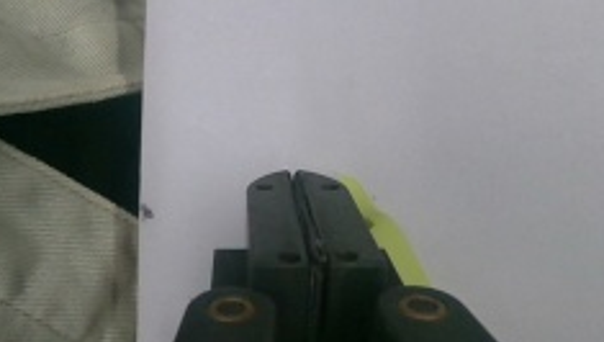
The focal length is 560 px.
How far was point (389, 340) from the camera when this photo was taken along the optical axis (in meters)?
0.067

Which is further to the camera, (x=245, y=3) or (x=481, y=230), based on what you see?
(x=245, y=3)

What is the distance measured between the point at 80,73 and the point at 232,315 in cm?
11.5

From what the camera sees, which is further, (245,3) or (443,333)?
(245,3)

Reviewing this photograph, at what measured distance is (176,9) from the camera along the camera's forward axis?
13.2cm

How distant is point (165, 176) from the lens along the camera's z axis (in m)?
0.120

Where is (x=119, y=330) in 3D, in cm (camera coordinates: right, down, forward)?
(-4.8, 4.2, 14.1)

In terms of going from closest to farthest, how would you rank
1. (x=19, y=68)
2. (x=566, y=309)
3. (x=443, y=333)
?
(x=443, y=333) < (x=566, y=309) < (x=19, y=68)

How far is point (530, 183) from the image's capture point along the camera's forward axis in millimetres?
103

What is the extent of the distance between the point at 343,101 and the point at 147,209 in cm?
4.7

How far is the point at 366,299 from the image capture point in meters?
0.078

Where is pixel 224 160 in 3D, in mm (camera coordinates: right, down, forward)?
(-17, -2, 122)

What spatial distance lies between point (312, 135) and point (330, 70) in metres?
0.026

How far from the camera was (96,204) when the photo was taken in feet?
0.484

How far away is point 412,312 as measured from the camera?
0.070 metres

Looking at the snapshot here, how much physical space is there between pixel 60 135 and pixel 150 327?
77 millimetres

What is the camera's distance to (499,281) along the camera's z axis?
0.099m

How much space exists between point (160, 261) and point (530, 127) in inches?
3.01

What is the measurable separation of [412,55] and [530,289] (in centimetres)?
5.5

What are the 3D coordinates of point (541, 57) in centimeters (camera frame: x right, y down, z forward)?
(5.1, -2.4, 12.7)

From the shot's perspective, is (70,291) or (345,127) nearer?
(345,127)

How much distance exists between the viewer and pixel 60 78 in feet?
0.490

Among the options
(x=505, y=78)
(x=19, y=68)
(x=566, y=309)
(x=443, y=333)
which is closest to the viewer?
(x=443, y=333)
